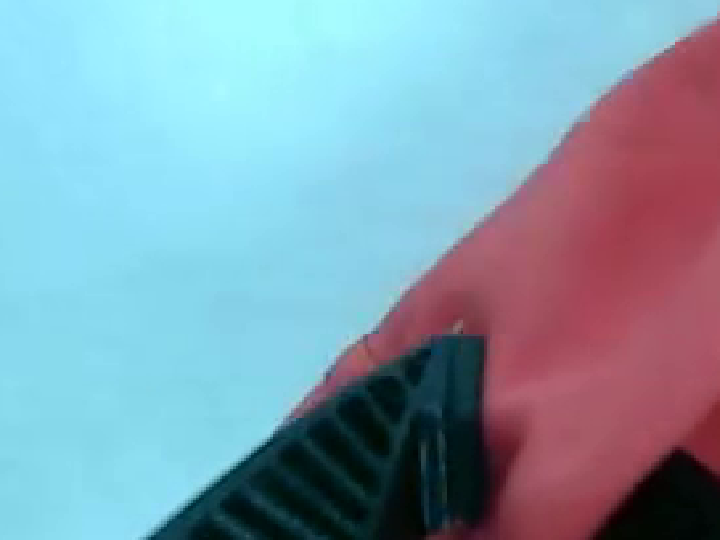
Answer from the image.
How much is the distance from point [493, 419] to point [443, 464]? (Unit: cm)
0.7cm
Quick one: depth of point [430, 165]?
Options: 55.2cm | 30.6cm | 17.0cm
17.0cm
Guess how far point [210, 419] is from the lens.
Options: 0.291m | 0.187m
0.187m
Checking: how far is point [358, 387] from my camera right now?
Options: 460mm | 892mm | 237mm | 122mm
122mm
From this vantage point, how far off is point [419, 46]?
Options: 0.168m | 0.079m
0.168m
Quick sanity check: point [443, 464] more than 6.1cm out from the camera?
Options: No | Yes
Yes
